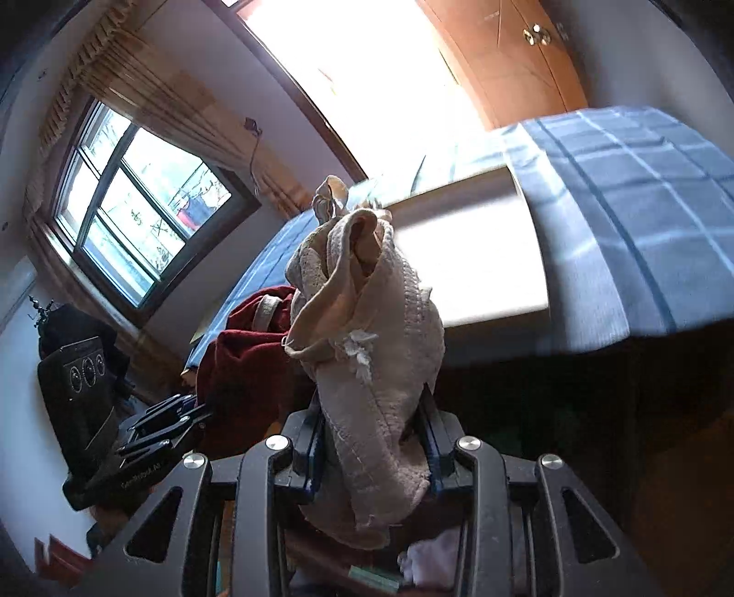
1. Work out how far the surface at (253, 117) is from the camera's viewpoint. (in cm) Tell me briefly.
It's roughly 100.2 cm from the lens.
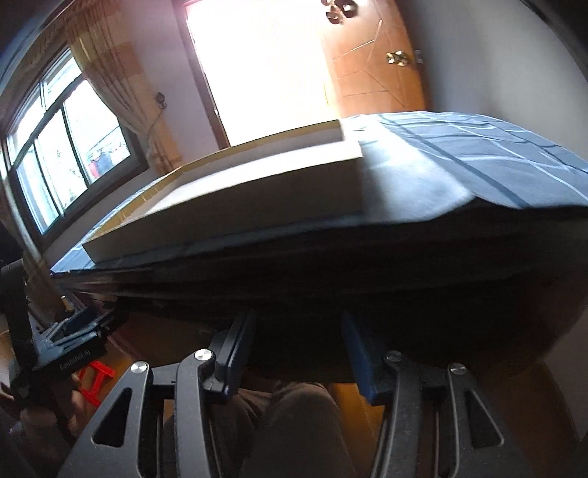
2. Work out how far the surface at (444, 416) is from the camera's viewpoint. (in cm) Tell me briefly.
It's roughly 4.7 cm from the lens.
